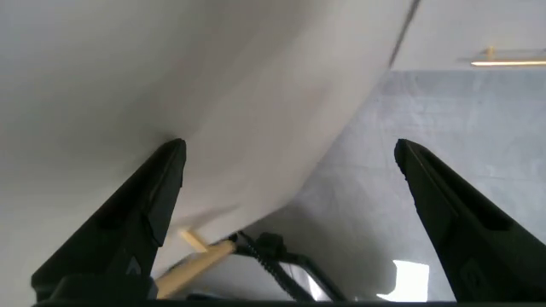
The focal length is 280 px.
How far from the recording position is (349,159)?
763mm

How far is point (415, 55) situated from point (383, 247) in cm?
47.4

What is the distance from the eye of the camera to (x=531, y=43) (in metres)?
0.50

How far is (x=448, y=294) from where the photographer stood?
0.68m

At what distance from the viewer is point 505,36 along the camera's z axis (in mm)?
479

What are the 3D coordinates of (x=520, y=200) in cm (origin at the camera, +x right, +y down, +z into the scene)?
(59.0, 11.4, 65.3)

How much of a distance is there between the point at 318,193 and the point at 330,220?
80 mm

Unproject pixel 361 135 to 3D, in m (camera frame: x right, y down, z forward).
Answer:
(0.245, -0.048, 0.761)

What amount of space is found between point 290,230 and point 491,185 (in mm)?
517

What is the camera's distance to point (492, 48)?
0.52 m

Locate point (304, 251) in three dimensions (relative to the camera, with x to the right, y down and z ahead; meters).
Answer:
(0.092, 0.276, 0.780)

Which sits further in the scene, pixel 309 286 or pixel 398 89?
pixel 398 89

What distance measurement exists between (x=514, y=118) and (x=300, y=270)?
640 millimetres

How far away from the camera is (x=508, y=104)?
686mm

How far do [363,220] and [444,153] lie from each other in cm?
26.6

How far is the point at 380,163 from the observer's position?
0.74 m

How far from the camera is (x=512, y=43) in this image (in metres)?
0.50

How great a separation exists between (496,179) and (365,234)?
33.9 centimetres

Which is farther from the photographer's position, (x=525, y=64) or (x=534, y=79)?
(x=534, y=79)

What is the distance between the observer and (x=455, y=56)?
568mm
